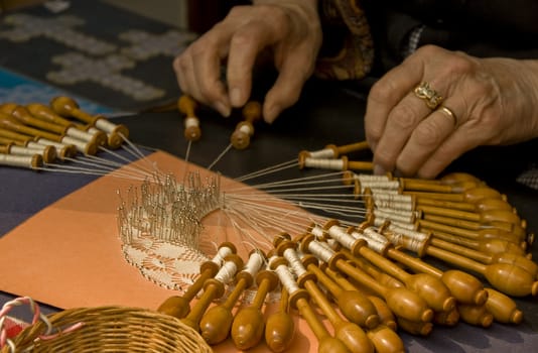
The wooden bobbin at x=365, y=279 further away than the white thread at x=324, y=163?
no
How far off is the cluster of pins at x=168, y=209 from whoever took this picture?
~76.6 cm
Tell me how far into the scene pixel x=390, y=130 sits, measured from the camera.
~80.0 cm
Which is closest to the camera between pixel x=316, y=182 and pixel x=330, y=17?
pixel x=316, y=182
